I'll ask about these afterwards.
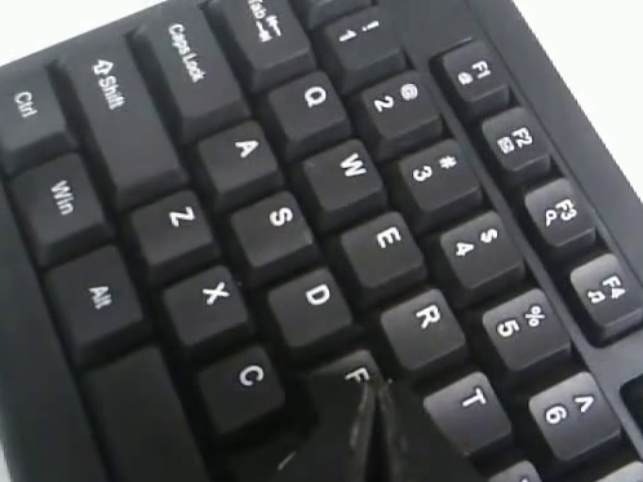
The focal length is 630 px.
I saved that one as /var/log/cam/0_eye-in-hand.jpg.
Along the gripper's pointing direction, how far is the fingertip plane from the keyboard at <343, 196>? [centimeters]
3.5 centimeters

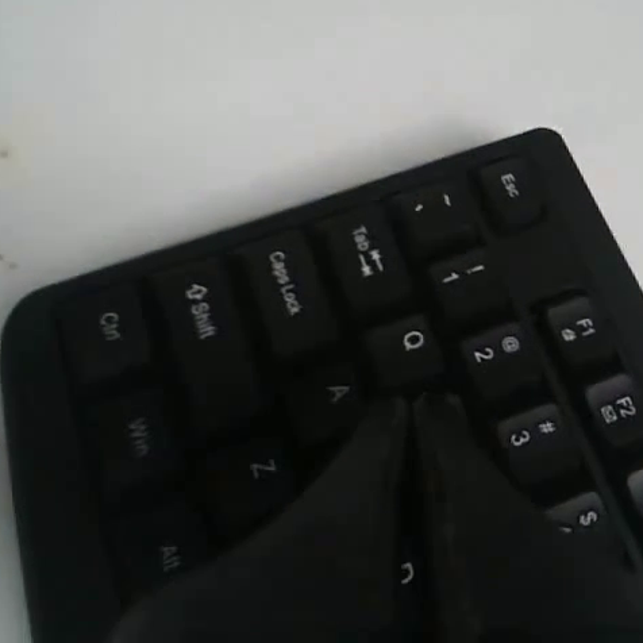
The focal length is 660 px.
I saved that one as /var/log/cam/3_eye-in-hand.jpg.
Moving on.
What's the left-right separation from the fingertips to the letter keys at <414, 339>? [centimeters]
Right 0.2 centimeters

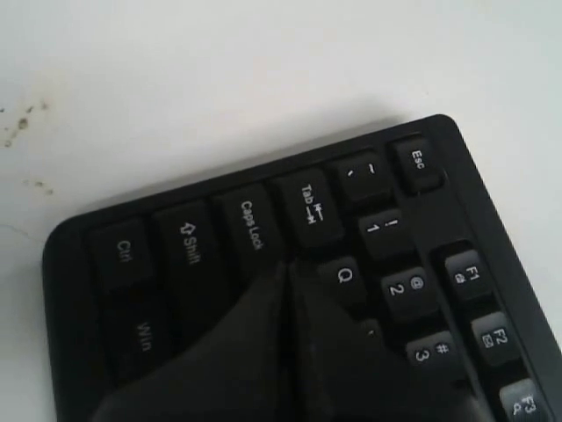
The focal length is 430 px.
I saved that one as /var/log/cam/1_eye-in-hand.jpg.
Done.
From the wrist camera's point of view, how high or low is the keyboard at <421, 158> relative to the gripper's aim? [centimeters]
Up 3.5 centimeters

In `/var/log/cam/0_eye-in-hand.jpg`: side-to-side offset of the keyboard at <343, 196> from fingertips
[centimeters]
Left 0.6 centimeters

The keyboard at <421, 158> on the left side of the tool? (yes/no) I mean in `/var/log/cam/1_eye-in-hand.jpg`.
No

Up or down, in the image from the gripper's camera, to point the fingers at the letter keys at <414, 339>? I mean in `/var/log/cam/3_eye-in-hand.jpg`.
Up

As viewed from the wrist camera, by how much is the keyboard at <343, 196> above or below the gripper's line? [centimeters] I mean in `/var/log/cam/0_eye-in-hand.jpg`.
Up 4.3 centimeters

